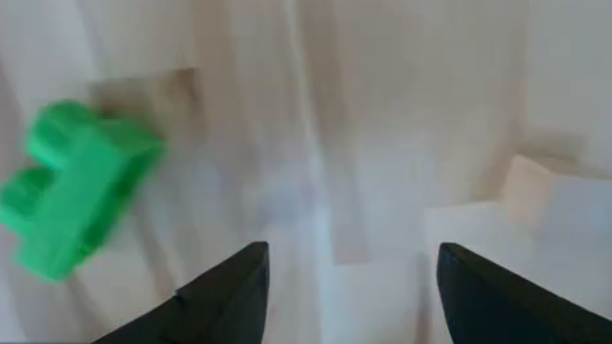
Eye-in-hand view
1. Is the gripper to the left or right of the green block @ <72, 204> in the image?
right
2. To reach the green block @ <72, 204>, which way would the tan block @ <555, 207> need to slide across the image, right or left?
left
3. Does a forward translation of 1.8 cm carry the gripper's fingertips past the point level with the green block @ <72, 204>? Reply YES or NO.
NO
